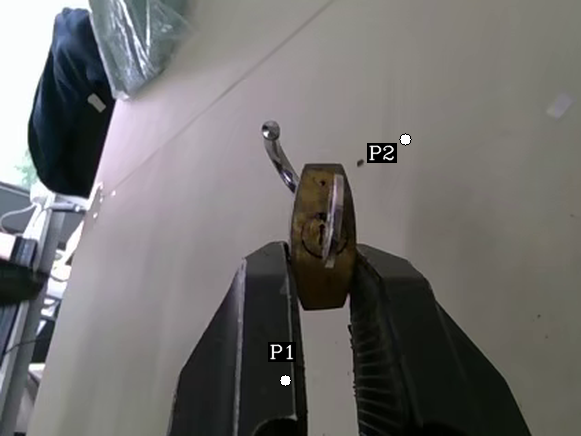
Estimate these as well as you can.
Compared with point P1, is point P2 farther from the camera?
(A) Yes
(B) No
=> A
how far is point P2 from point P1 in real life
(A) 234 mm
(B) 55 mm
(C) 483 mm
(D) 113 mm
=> D
